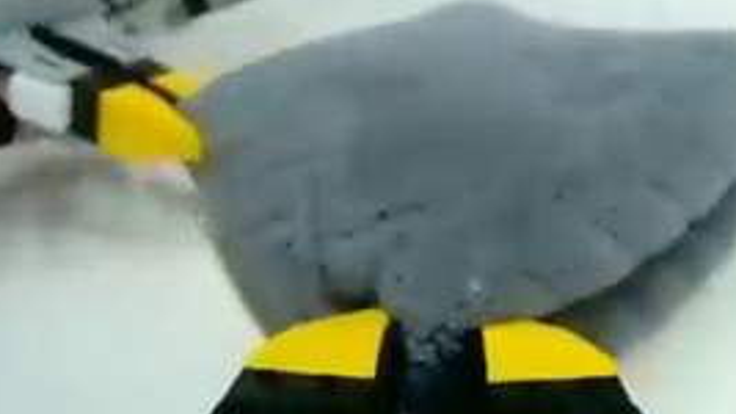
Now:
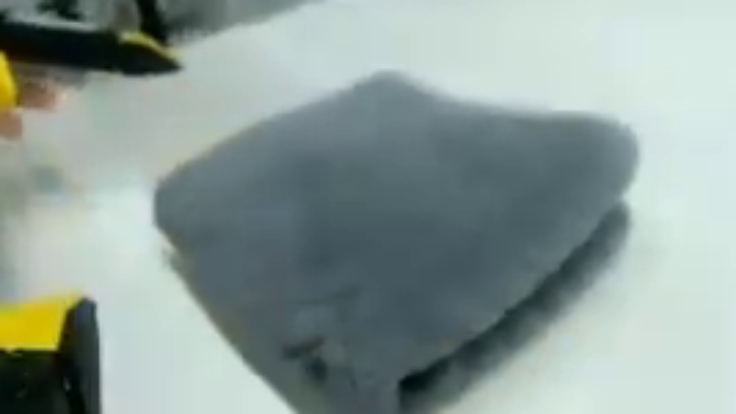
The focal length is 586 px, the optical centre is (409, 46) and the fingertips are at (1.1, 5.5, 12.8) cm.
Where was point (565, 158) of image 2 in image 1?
[704, 80]
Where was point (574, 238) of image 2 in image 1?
[725, 176]
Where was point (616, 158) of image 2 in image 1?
out of view
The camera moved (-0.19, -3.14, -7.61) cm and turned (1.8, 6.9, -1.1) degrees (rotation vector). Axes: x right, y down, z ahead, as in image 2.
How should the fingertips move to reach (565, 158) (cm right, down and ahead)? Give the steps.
Same point in image 1: (704, 80)
Lens distortion: noticeable, but triangulation still works here
With the camera's turn undone = (704, 80) rotated by (-1.8, -6.9, 1.1) degrees = (620, 101)
Parallax in y = 101 − 158 = -57 px
Pixels from centre = 101 − 46 = 55 px
Depth = (focal length × move down − pixels from centre × move ahead) / parallax = (586 × (-3.14) − 55 × (-7.61)) / (-57) = (-1840.04 − (-418.55)) / (-57) = -1421.49 / (-57) = 24.9 cm
Right of the camera ≈ 6.9 cm
Down from the camera ≈ 4.9 cm
Offset = (right, down, depth) − fingertips = (6.9, 4.9, 24.9) − (1.1, 5.5, 12.8) = (5.8, -0.6, 12.1) cm
Between the fingers? no
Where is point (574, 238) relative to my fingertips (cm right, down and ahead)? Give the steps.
Same point in image 1: (725, 176)
Lens distortion: too large to triangulate
Depth ≈ 21.5 cm
Right of the camera ≈ 6.5 cm
Down from the camera ≈ 7.5 cm
Offset = (right, down, depth) − fingertips = (6.5, 7.5, 21.5) − (1.1, 5.5, 12.8) = (5.4, 2.0, 8.7) cm
Between the fingers? no
